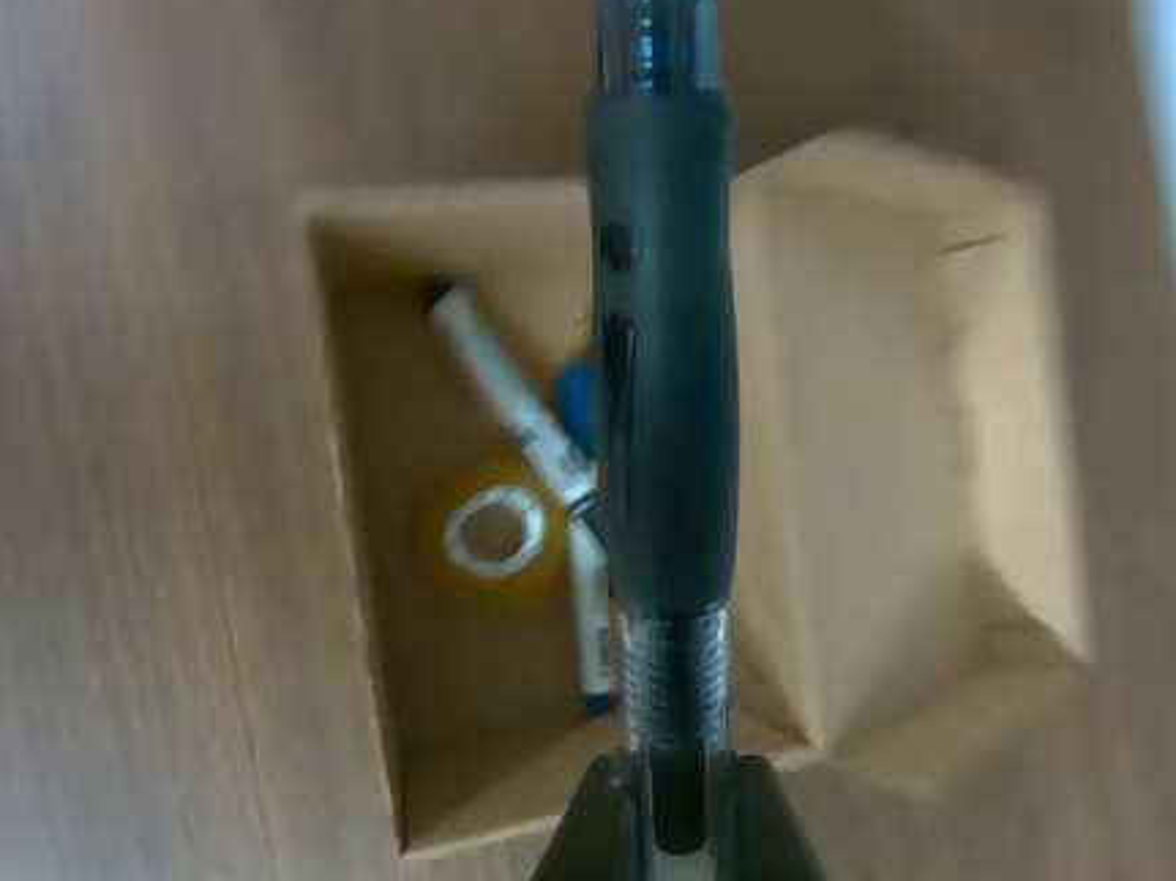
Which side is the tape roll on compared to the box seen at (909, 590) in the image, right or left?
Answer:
Left
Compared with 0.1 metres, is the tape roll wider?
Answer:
No
